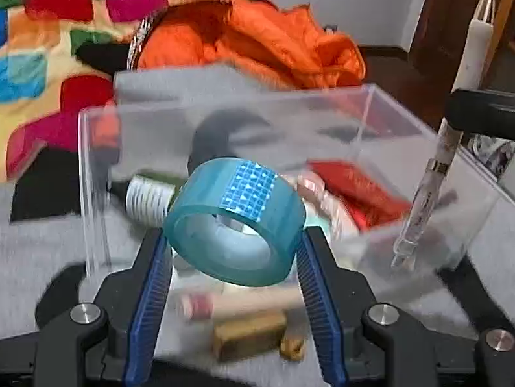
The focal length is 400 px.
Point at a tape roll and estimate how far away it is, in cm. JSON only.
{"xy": [227, 194], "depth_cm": 10.4}
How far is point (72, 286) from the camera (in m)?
0.225
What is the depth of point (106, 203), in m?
0.296
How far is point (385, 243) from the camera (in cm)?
20.0
